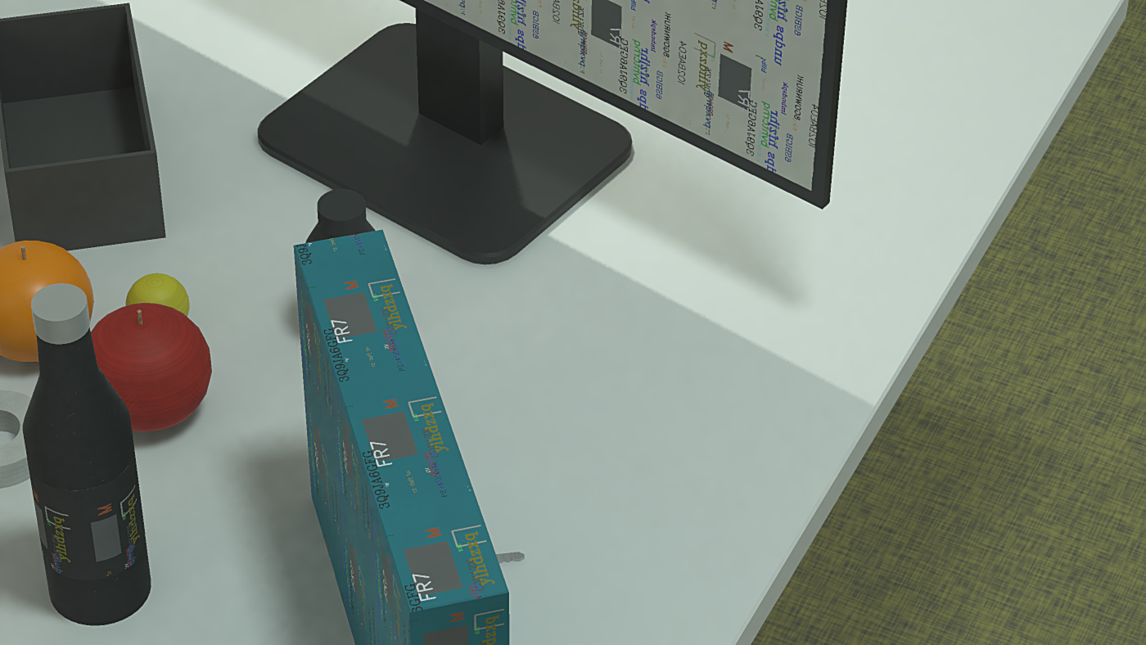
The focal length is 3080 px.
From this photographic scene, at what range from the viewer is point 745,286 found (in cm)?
201.4

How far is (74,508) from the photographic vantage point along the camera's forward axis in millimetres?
1728

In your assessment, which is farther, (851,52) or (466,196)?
(851,52)

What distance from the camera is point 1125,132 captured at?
11.166 ft

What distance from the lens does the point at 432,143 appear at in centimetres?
210.0

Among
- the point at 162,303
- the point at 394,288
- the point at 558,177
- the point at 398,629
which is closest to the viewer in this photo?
the point at 398,629

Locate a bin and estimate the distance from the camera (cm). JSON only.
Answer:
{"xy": [73, 116], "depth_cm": 212.8}

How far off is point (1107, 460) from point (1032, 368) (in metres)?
0.14

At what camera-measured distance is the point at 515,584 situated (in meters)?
1.82

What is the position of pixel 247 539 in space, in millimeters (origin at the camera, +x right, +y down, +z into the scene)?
(-195, 131, 1847)

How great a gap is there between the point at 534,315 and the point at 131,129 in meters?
0.33

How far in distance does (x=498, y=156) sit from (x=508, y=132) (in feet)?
0.09

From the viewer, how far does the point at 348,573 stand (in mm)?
1757

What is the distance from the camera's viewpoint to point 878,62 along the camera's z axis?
2184 millimetres

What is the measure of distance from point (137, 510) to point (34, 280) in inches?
8.49

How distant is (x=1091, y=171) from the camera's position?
335.5 cm

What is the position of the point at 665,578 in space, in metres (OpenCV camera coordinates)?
(0.055, 0.152, 1.828)

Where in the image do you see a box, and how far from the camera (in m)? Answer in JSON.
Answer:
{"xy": [389, 460], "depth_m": 1.608}

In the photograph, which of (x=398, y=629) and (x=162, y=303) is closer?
(x=398, y=629)
